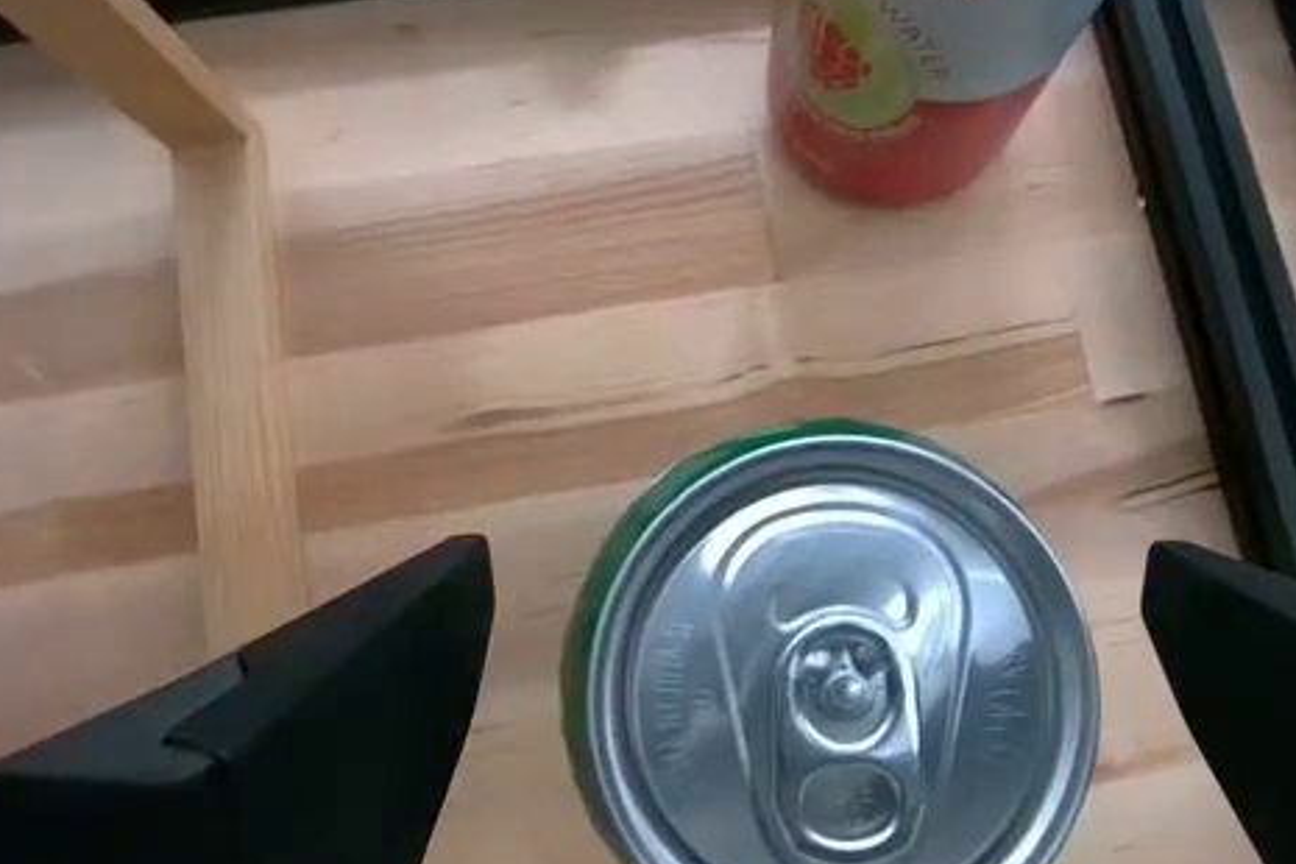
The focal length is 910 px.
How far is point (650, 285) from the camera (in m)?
0.232
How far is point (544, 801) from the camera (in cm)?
20.7
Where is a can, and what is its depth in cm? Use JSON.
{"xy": [829, 678], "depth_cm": 9.7}
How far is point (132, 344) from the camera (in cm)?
22.3
